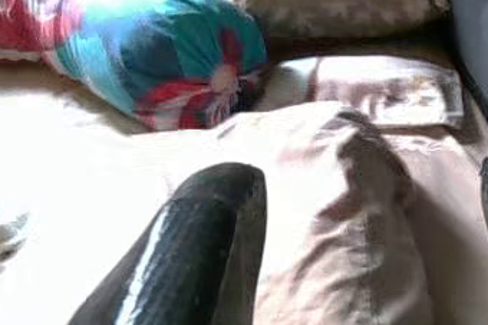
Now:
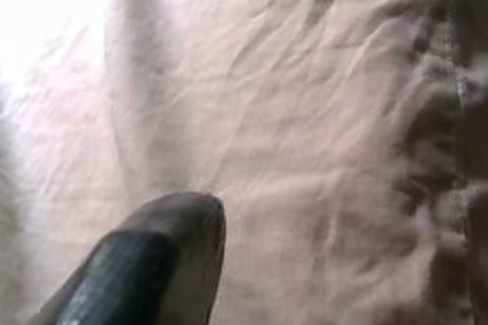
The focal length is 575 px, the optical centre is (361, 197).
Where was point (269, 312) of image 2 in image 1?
out of view
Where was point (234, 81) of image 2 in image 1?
out of view
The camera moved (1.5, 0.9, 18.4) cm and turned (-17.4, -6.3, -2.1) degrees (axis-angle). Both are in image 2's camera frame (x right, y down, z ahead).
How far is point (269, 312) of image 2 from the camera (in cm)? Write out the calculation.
In image 1: out of view, so can't triangulate
Depth by eye ≈ 14.2 cm
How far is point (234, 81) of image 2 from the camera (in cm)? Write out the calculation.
In image 1: out of view, so can't triangulate
Depth by eye ≈ 20.7 cm
